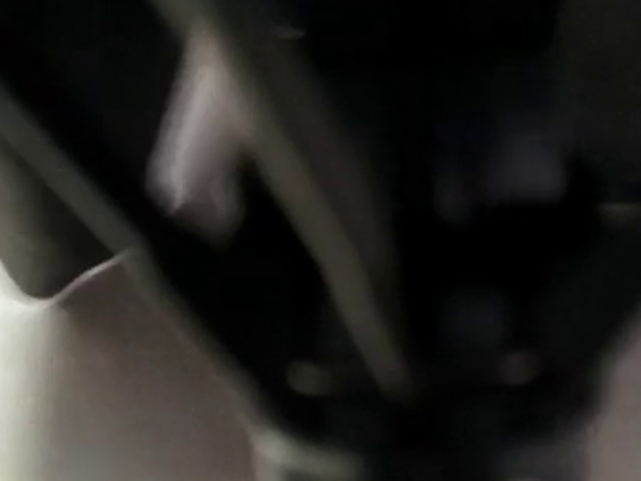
- d_depth(point (118, 310), point (613, 476)): 72 mm
- point (75, 358) range from camera: 335 mm
- point (33, 478) distance from lens: 312 mm
- camera-to-point (29, 383) distance: 333 mm
